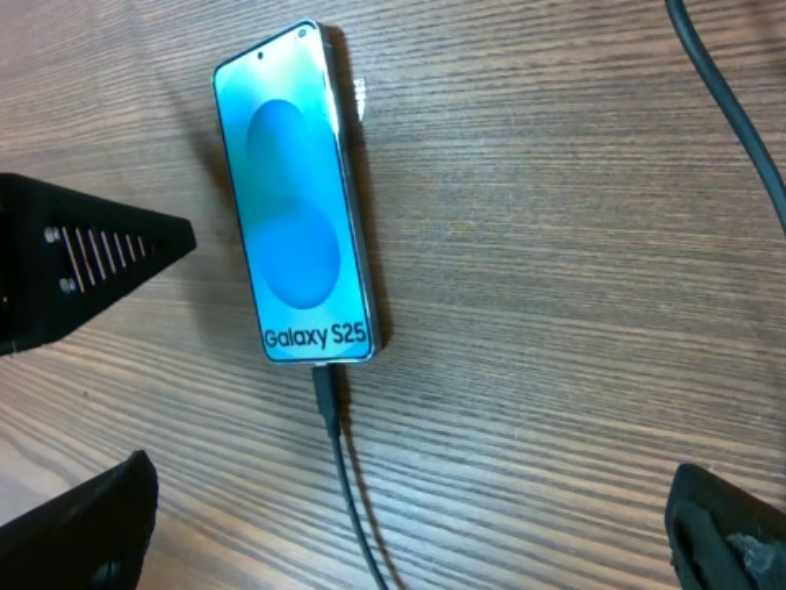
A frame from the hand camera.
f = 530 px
In gripper-forward terms, how far away is the phone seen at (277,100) from the tips?
[A] 3.7 inches
[B] 6.9 inches
Answer:
B
How far should the fingers shift up or down, in the wrist frame, to be in line with the phone?
[A] 2.0 inches down
[B] 2.0 inches up
Answer:
B
Please say if the phone is on the left or right of the tool.
[A] left
[B] right
Answer:
A
